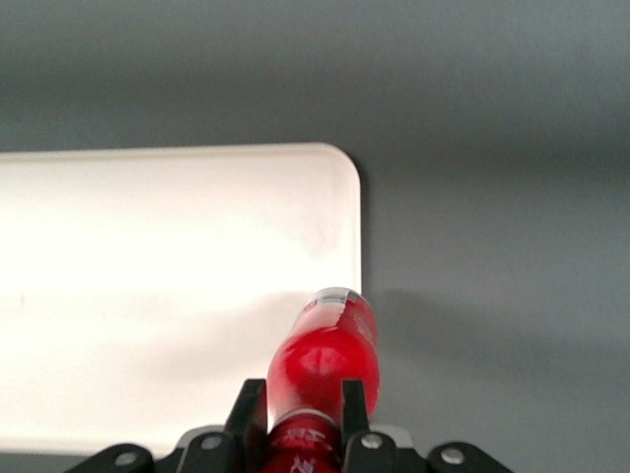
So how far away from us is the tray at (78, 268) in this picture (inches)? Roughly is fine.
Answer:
16 in, roughly.
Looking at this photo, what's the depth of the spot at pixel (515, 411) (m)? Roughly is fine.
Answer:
0.38 m, roughly.
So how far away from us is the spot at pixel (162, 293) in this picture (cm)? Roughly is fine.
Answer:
Approximately 41 cm.
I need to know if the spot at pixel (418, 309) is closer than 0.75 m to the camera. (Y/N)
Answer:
Y
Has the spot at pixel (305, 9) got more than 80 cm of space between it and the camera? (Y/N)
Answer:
N
